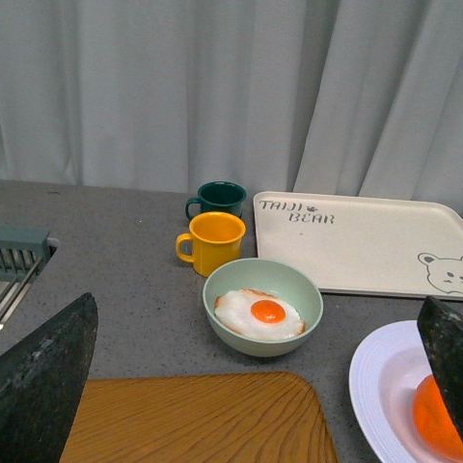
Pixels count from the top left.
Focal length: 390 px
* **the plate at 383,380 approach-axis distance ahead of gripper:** 186mm
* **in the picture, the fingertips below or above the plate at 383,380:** above
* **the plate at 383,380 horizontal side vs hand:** right
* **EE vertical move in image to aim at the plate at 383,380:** down
